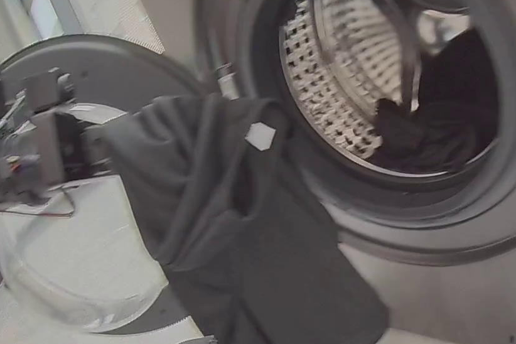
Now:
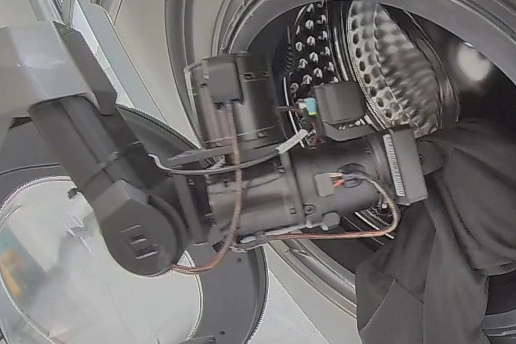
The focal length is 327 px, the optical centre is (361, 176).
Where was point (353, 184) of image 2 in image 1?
moved
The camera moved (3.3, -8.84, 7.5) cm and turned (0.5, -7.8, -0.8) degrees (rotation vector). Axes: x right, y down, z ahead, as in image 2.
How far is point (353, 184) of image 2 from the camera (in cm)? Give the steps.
Same point in image 1: it moved, so can't triangulate
Depth ≈ 21.4 cm
